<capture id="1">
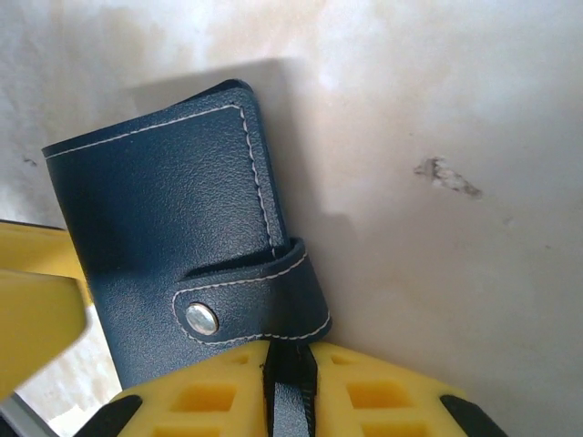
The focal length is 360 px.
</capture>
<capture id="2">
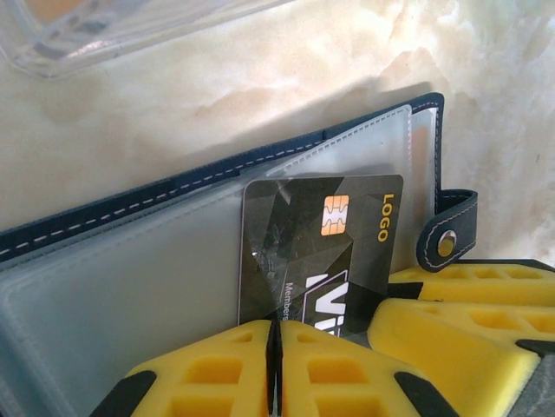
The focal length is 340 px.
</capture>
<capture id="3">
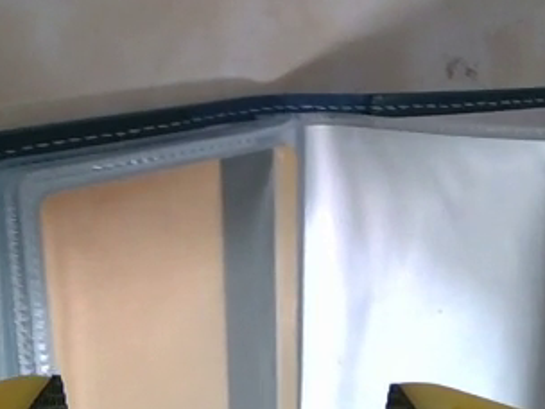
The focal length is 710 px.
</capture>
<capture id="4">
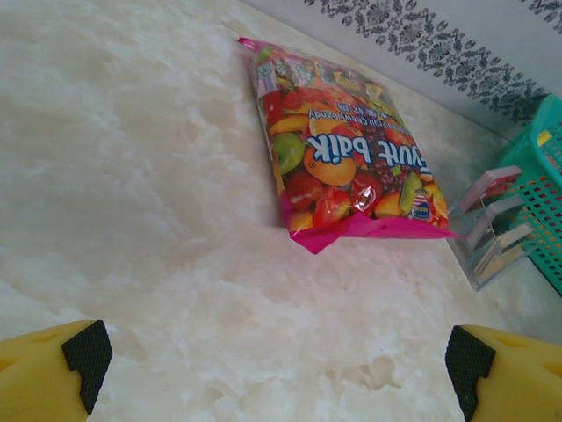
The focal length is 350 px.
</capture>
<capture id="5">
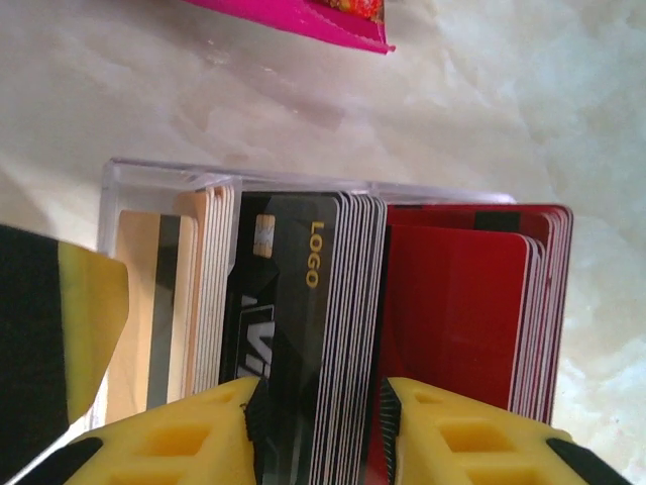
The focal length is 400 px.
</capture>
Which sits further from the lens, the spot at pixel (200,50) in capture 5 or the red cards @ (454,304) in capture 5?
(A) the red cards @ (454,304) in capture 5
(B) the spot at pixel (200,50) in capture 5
B
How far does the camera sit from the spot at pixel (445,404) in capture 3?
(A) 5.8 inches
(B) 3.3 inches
B
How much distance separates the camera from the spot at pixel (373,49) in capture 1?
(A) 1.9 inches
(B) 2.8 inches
B
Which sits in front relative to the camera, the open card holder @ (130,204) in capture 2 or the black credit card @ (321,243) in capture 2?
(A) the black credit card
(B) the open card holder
B
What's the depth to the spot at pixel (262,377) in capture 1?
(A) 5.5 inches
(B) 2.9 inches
B
